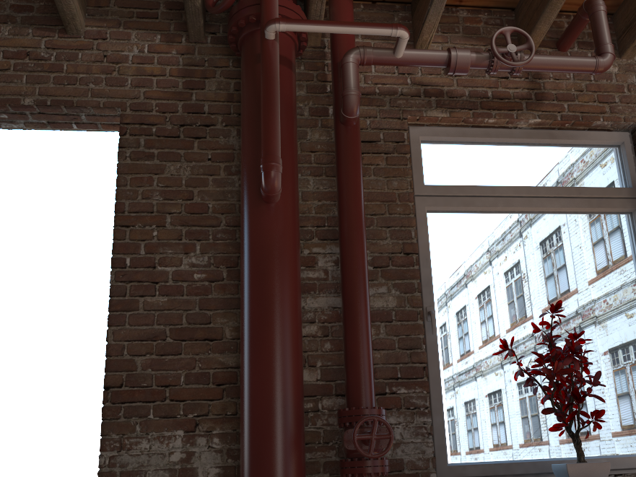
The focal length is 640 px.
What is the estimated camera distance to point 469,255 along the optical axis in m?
3.16

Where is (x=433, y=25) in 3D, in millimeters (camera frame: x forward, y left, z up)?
(3293, -582, 1073)

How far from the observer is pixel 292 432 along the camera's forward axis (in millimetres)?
2416

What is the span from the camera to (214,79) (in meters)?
3.28

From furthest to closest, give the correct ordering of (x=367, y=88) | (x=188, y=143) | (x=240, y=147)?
(x=367, y=88), (x=188, y=143), (x=240, y=147)

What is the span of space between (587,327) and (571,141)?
103 centimetres

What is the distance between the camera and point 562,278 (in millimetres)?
3160

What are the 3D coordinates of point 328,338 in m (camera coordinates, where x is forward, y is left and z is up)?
(2.86, -0.05, -0.45)

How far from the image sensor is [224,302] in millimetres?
2876

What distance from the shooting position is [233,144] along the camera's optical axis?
10.4 ft

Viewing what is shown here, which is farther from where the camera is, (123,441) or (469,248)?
(469,248)

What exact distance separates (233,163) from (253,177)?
0.38m

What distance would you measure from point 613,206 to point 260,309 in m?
1.99

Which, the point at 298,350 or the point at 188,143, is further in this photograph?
the point at 188,143

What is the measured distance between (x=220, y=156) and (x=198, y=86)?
0.40 metres

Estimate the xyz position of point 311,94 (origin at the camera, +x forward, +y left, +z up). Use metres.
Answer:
(3.30, 0.03, 0.73)

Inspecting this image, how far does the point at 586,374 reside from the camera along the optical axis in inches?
118

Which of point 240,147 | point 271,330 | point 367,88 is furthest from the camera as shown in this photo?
point 367,88

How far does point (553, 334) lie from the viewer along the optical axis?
120 inches

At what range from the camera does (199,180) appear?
10.1 ft

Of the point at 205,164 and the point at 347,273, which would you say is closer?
the point at 347,273

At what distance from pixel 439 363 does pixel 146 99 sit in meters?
1.91

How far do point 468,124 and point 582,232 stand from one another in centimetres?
83
